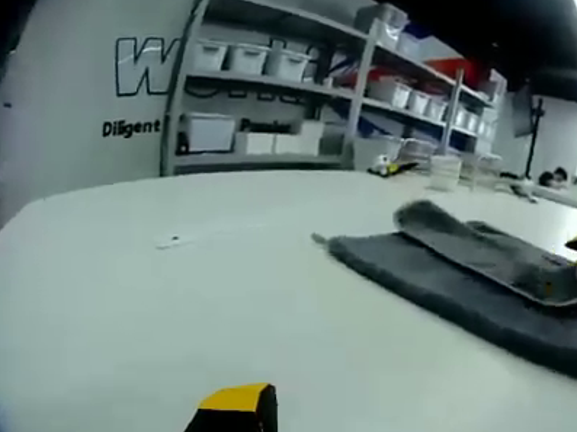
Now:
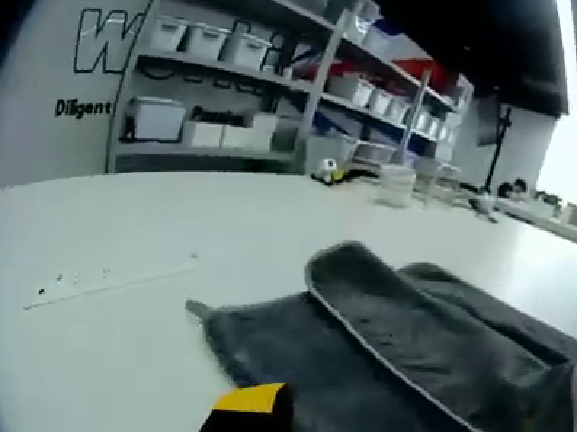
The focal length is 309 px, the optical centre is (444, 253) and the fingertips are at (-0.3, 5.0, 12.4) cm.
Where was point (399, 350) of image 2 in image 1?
[464, 256]
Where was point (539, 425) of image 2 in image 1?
[556, 289]
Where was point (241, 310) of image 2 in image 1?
[352, 238]
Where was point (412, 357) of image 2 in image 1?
[472, 258]
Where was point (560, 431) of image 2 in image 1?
[570, 294]
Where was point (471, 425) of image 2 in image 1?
[512, 287]
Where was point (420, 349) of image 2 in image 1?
[477, 255]
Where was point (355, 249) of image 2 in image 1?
[427, 204]
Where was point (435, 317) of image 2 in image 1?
[486, 243]
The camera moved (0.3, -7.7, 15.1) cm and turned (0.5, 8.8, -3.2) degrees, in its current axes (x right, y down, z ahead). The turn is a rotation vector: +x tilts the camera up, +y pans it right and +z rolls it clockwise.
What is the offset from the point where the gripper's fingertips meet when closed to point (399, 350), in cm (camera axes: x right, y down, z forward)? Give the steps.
Match in image 1: (464, 256)
Lens distortion: small
Corrected for the turn = (464, 256) rotated by (-0.5, -8.8, 3.2) degrees = (416, 258)
Shift in y = 258 - 350 = -92 px
Pixels from centre = 258 - 253 = 5 px
Depth = (focal length * move down - pixels from centre * move ahead) / shift = (309 * (-7.7) - 5 * 15.1) / (-92) = (-2379.3 - 75.5) / (-92) = -2454.8 / (-92) = 26.7 cm
Right of the camera ≈ -4.0 cm
Down from the camera ≈ 8.8 cm
Offset = (right, down, depth) - fingertips = (-4.0, 8.8, 26.7) - (-0.3, 5.0, 12.4) = (-3.7, 3.8, 14.3) cm
Would the fingertips close on that exact spot? no
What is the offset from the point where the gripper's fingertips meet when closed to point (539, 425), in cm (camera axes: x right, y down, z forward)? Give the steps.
Match in image 1: (556, 289)
Lens distortion: too large to triangulate
Depth by eye ≈ 20.0 cm
Right of the camera ≈ 7.2 cm
Down from the camera ≈ 13.1 cm
Offset = (right, down, depth) - fingertips = (7.2, 13.1, 20.0) - (-0.3, 5.0, 12.4) = (7.5, 8.1, 7.6) cm
Would the fingertips close on that exact spot? no
